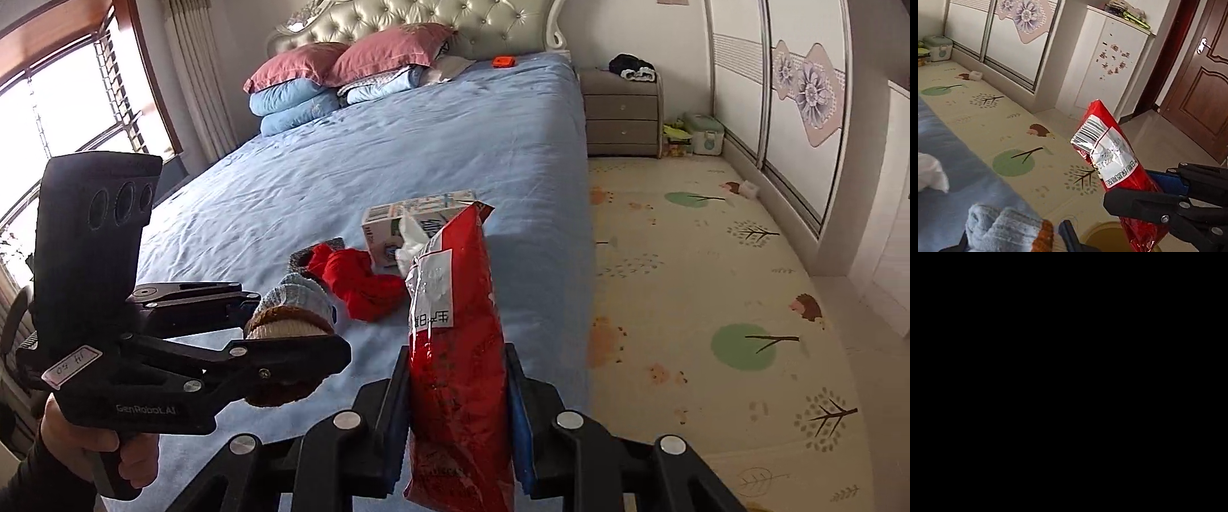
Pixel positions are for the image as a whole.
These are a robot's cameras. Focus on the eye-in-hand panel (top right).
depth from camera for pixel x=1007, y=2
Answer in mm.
approximately 1416 mm
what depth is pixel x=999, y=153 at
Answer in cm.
approximately 104.3 cm
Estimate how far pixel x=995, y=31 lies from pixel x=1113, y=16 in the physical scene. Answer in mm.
approximately 804 mm
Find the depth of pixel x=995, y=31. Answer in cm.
approximately 153.3 cm
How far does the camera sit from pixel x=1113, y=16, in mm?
approximately 1274 mm
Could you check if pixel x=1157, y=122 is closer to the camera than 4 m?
yes
